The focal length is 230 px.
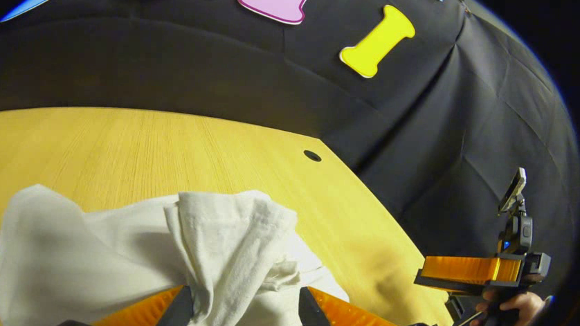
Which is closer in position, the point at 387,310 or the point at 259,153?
the point at 387,310

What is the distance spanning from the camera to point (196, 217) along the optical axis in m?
0.127

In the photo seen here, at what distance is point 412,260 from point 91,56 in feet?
2.694

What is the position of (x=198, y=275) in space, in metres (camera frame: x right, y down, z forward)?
(-0.058, 0.082, 0.117)

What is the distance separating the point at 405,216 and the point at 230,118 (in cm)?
84.7

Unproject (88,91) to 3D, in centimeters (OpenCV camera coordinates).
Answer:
(-40.3, -20.1, 29.8)

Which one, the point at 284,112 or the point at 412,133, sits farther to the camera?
the point at 412,133

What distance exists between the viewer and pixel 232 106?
0.510 m

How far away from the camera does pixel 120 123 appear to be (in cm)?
34.8

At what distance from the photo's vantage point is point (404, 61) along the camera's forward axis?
22.03 inches

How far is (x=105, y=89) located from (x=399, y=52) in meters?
0.762

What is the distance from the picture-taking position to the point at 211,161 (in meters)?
0.373

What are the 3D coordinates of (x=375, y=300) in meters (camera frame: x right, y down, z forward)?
(0.146, 0.228, 0.263)

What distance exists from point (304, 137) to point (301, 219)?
0.404 metres

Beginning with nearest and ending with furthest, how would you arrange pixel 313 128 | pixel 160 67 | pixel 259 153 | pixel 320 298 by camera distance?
pixel 320 298
pixel 160 67
pixel 259 153
pixel 313 128

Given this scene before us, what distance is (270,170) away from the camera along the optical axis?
43.6cm

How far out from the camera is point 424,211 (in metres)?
0.810

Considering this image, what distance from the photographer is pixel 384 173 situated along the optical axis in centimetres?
92.4

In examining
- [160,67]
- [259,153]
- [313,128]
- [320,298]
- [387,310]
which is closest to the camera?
[320,298]

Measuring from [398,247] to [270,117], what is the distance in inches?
19.18

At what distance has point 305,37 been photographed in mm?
421

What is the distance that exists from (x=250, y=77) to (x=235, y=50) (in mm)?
87

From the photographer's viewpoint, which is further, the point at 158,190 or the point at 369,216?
the point at 369,216
